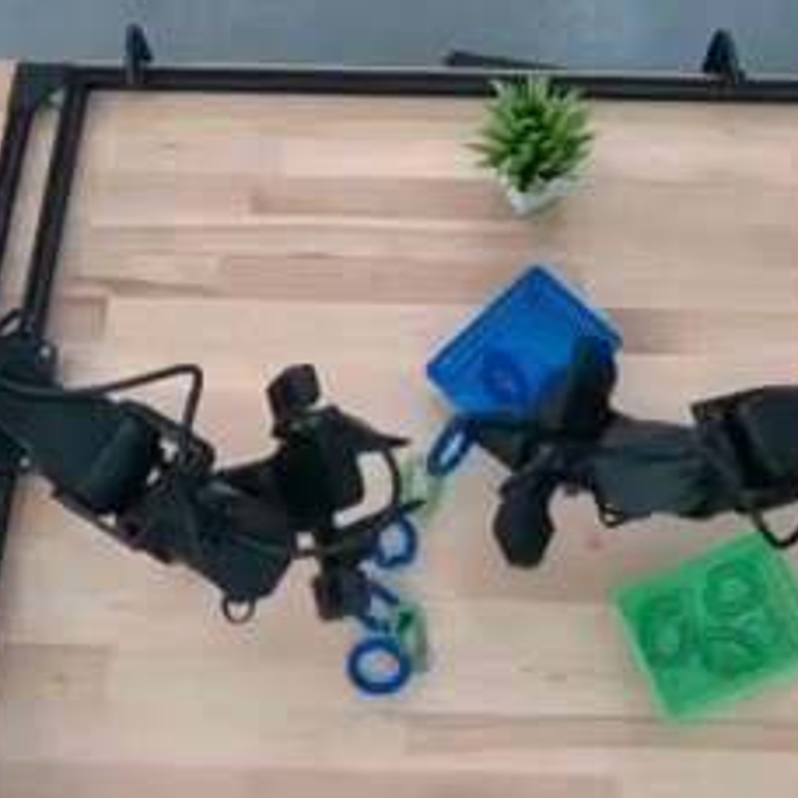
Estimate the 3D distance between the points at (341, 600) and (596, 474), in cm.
20.7
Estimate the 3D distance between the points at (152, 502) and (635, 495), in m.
0.31
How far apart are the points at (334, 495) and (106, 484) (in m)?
0.14
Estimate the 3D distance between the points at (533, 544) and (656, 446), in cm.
13.6
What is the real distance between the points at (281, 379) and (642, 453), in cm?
26.7
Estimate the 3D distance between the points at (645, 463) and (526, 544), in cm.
12.5
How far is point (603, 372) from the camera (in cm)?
88.8
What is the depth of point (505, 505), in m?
0.81
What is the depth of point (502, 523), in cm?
80.4
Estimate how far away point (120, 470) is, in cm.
71.3
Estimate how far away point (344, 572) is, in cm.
77.4
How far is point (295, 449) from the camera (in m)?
0.76
